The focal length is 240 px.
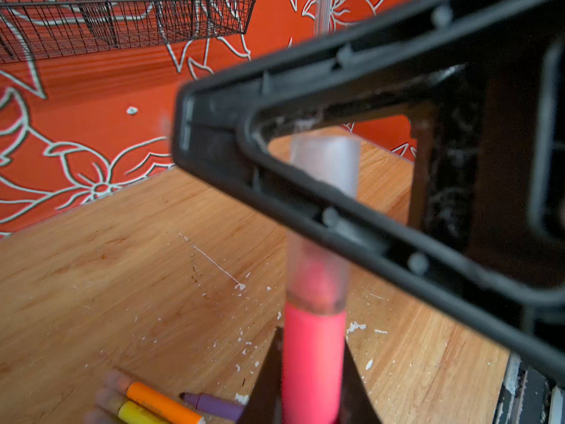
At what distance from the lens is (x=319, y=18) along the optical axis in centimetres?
70.7

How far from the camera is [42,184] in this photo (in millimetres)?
495

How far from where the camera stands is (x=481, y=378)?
11.77 inches

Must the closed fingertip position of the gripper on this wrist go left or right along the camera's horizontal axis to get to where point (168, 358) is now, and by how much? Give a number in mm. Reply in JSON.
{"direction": "left", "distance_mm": 154}

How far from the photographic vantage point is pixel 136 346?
34.4 centimetres

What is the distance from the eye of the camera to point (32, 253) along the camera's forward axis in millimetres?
448

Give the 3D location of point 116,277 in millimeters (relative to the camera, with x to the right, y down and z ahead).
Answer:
(-266, 99, 413)

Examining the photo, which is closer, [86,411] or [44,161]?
[86,411]

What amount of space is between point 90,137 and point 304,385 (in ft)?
2.022

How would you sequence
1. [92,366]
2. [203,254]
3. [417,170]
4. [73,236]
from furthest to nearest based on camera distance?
[73,236]
[203,254]
[92,366]
[417,170]

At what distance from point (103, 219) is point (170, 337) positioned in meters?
0.288

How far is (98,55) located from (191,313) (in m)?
0.457

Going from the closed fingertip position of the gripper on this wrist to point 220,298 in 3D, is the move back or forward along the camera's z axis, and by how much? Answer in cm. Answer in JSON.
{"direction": "forward", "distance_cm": 28.9}

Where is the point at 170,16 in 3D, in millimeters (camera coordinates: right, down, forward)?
(-205, -338, 449)

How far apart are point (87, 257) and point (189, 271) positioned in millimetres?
179

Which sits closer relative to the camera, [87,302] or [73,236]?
[87,302]

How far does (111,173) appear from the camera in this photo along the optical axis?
562 millimetres

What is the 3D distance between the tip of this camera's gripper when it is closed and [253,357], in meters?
0.272

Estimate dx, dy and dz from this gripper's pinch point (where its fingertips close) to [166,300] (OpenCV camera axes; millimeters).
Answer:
(-182, 79, 290)

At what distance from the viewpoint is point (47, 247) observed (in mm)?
457

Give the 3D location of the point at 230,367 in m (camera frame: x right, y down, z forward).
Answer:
(-0.066, 0.187, 0.322)

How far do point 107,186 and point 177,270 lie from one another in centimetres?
30.1

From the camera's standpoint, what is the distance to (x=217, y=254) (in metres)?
0.439

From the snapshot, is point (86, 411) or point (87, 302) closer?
point (86, 411)

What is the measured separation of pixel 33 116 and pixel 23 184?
4.79 inches

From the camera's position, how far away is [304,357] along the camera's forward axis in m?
0.061

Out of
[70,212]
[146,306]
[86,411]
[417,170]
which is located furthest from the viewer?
[70,212]
